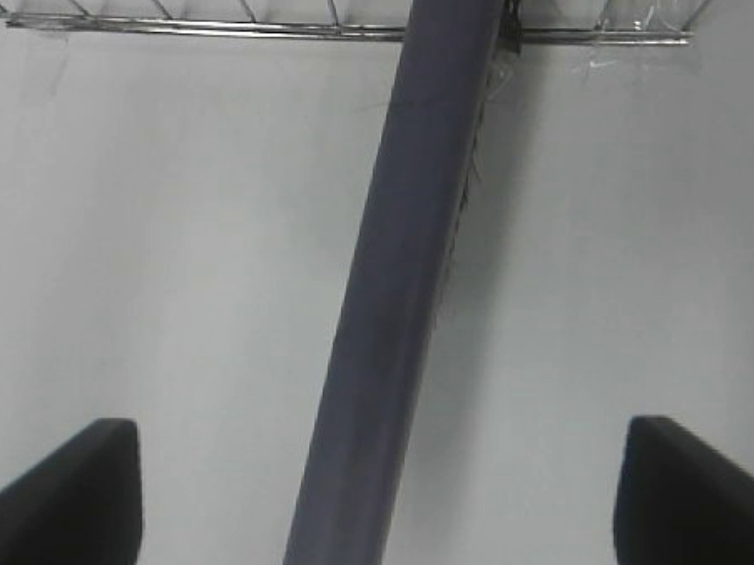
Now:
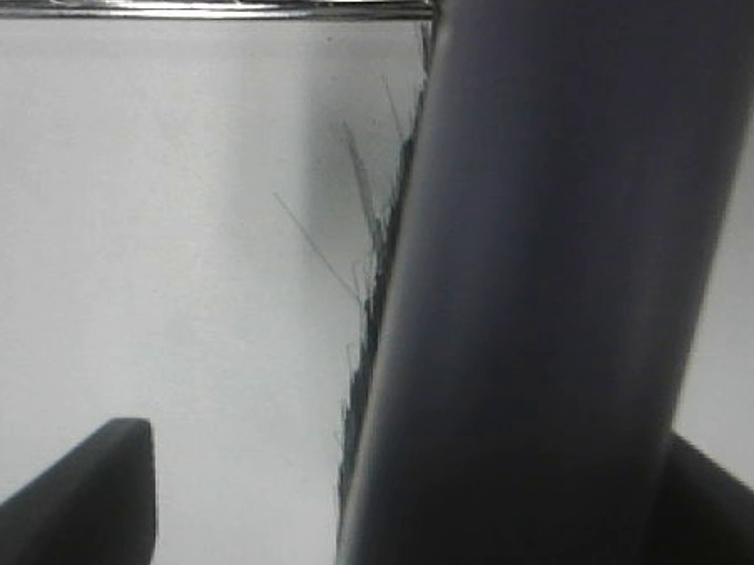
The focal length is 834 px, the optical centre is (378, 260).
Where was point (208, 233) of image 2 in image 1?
[313, 146]
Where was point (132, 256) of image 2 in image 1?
[273, 157]
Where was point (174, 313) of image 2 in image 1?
[291, 189]
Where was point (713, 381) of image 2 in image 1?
[571, 232]
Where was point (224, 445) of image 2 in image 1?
[310, 265]
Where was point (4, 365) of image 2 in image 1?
[196, 215]
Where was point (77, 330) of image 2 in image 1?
[239, 196]
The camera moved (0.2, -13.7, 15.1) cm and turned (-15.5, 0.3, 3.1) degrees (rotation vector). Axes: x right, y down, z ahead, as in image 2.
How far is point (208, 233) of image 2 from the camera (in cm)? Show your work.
Match in image 1: (313, 146)
Lens distortion: small
Corrected for the turn = (313, 146) rotated by (15.5, -0.3, -3.1) degrees = (290, -95)
Disparity in y = -95 - 233 = -328 px
Pixels from centre = -95 - 260 = -355 px
Depth = (focal length · move down - pixels from centre · move ahead) / disparity = (834 · (-13.7) - (-355) · 15.1) / (-328) = (-11425.8 - (-5360.5)) / (-328) = -6065.3 / (-328) = 18.5 cm
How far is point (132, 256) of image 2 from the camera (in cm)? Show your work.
Match in image 1: (273, 157)
Lens distortion: small
Corrected for the turn = (273, 157) rotated by (15.5, -0.3, -3.1) degrees = (248, -80)
Disparity in y = -80 - 256 = -336 px
Pixels from centre = -80 - 260 = -340 px
Depth = (focal length · move down - pixels from centre · move ahead) / disparity = (834 · (-13.7) - (-340) · 15.1) / (-336) = (-11425.8 - (-5134)) / (-336) = -6291.8 / (-336) = 18.7 cm
